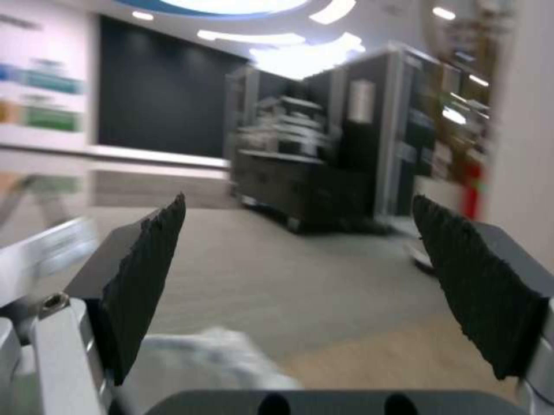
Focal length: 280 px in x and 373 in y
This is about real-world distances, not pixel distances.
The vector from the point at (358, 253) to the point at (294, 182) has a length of seventy-three centimetres.
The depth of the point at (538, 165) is one hundred twenty centimetres.
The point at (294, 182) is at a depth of two hundred thirty-three centimetres.
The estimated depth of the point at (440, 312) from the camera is one hundred twenty centimetres.
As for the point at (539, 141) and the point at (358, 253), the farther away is the point at (358, 253).
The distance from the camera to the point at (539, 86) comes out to one hundred twenty centimetres.
